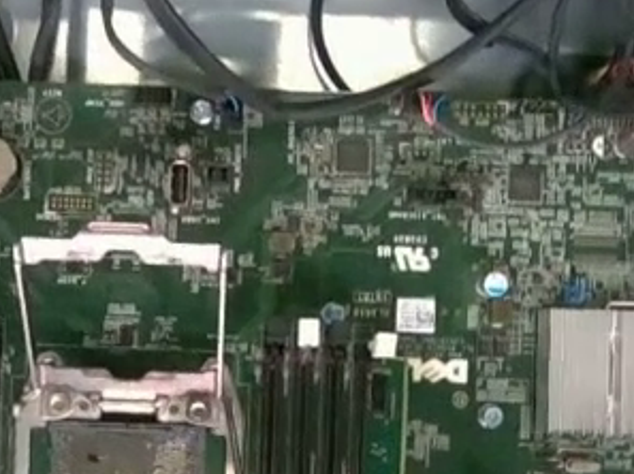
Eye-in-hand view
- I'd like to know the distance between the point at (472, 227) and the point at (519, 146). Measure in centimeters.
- 3.0cm
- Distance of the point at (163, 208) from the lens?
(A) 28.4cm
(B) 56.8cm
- A
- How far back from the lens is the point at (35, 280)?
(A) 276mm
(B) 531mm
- A
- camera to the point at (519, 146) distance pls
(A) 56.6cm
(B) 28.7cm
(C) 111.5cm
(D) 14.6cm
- B
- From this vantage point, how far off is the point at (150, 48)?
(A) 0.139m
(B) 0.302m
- B
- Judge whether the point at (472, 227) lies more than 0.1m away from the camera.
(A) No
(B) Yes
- B
